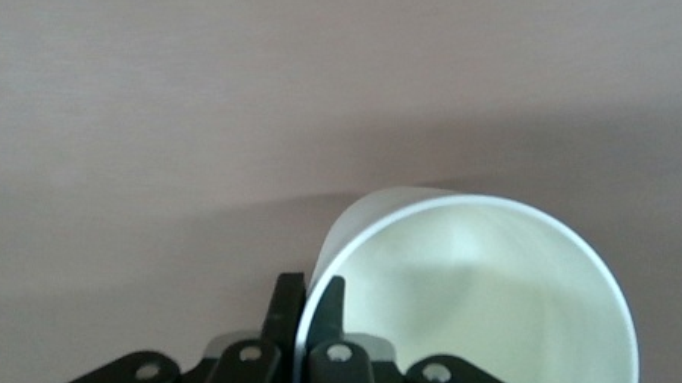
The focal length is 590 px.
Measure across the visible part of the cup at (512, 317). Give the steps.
Real size ≈ 8.1 cm
Opposite edges: (301, 318), (630, 317)
Apparent size = sqrt((630 - 301)^2 + (318 - 317)^2) = 329 px
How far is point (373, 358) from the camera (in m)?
0.13
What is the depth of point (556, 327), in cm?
16.9
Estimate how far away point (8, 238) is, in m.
0.23
